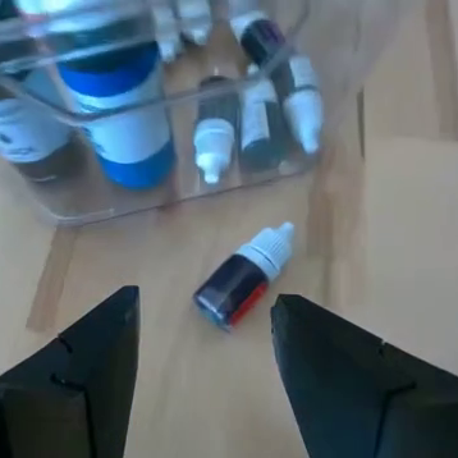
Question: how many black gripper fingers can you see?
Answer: there are two black gripper fingers.

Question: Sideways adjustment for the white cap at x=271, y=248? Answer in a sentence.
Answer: My estimate is 1.2 in right.

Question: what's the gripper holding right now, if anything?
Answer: nothing, it's empty

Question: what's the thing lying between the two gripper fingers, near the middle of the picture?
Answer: it's a small dropper bottle with a dark body and a white cap.

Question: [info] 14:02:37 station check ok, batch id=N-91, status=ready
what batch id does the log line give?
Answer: N-91

